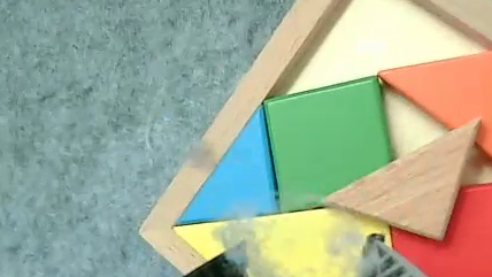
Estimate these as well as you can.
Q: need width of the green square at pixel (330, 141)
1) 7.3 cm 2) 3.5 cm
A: 2
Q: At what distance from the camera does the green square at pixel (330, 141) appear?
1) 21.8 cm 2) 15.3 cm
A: 2
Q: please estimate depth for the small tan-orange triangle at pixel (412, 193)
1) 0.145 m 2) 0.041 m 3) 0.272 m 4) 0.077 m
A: 1
